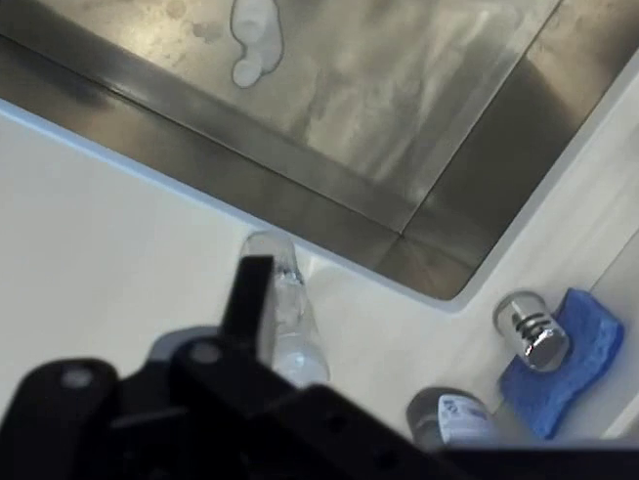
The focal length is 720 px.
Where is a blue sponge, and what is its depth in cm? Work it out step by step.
Pixel: (541, 393)
Edges: (518, 416), (605, 308)
Size in the image = √((605 - 518)² + (416 - 308)²) = 139 px
Actual size ≈ 11.1 cm
Depth = focal length · actual size / size in the image = 720 · 11.1 / 139 = 57.5 cm
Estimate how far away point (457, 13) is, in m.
0.654
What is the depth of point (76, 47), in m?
0.600
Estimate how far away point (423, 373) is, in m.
0.599
